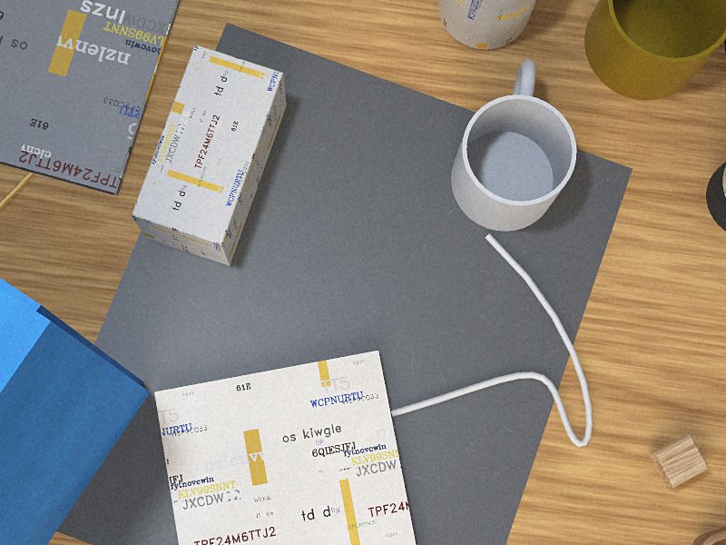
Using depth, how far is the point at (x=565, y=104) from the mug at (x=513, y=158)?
Straight-line distance, the point at (x=565, y=104) to the mug at (x=513, y=158): 0.059m.
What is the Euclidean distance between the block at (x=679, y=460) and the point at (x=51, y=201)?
The straight-line distance between the block at (x=679, y=460) and the point at (x=51, y=201) is 0.475m.
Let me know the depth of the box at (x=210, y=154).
The box at (x=210, y=154) is at a depth of 0.855m.
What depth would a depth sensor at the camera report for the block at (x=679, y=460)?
The z-distance from the camera to the block at (x=679, y=460) is 0.881m.
